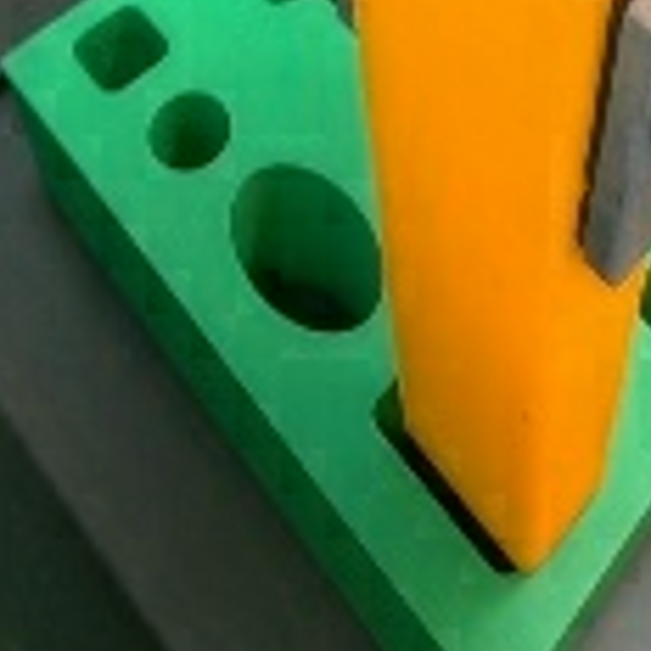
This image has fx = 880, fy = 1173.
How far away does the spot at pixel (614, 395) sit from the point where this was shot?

19.4 centimetres

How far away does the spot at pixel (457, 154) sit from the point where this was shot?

14.5 centimetres

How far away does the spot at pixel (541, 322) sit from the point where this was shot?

15.1 centimetres

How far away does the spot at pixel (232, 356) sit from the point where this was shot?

26.2 centimetres

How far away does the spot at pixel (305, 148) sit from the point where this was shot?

29.4 centimetres

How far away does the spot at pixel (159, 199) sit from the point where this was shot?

28.7 centimetres

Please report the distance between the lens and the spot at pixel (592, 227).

13.1 centimetres

